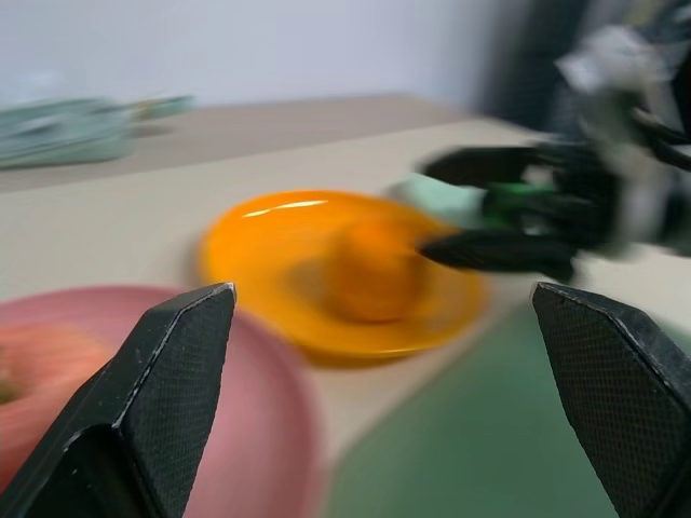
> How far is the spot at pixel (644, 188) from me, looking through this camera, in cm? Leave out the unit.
20.6
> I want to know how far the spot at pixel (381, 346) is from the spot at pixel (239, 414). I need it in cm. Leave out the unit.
8.6
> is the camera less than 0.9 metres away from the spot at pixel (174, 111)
yep
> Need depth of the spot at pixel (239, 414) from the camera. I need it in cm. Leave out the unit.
19.0
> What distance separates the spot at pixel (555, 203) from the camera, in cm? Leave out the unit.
23.4
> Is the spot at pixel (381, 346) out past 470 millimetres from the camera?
nope
